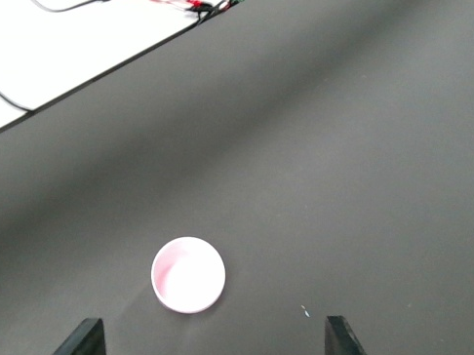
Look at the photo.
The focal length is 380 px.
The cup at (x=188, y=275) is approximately 9 cm in width.
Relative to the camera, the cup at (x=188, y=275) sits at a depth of 46 cm.
